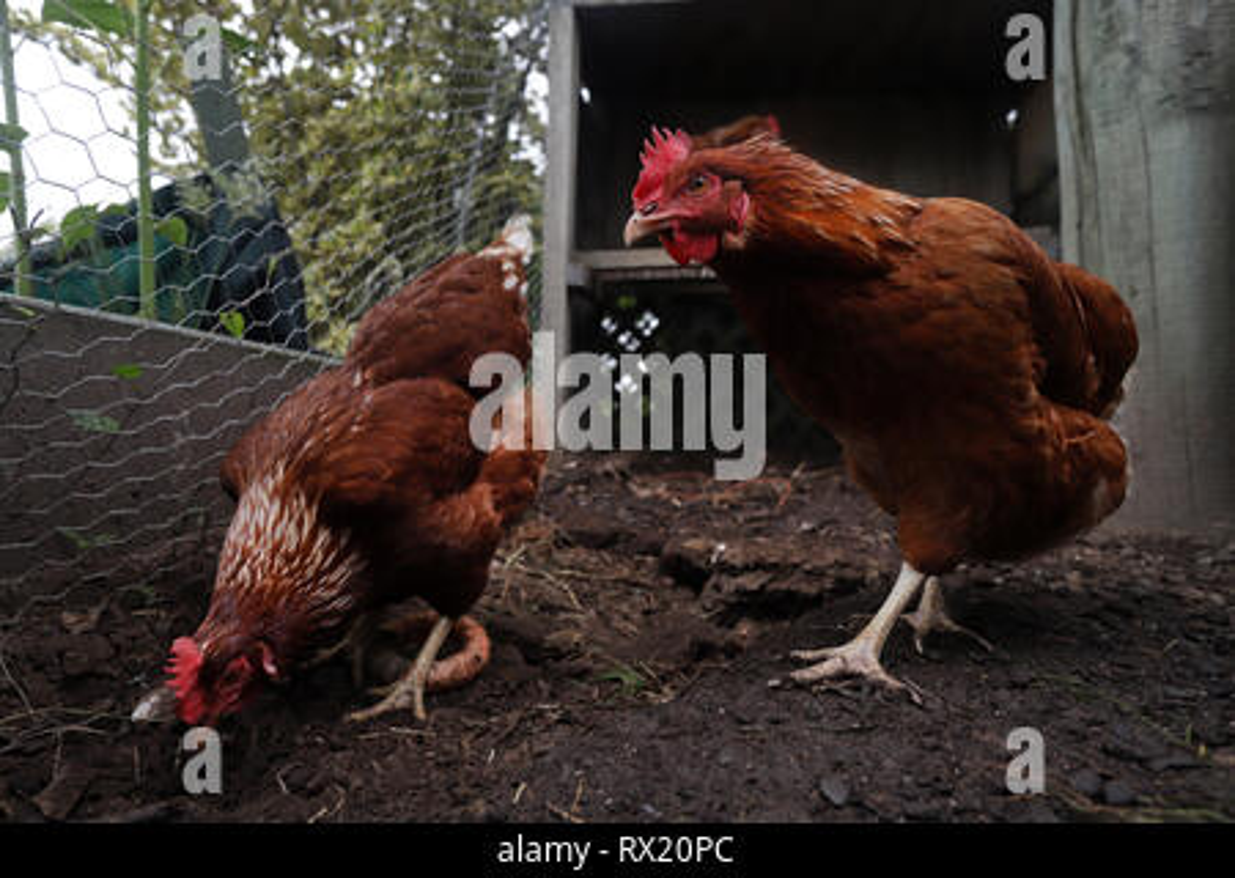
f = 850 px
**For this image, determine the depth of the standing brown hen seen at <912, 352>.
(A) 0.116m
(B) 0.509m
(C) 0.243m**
B

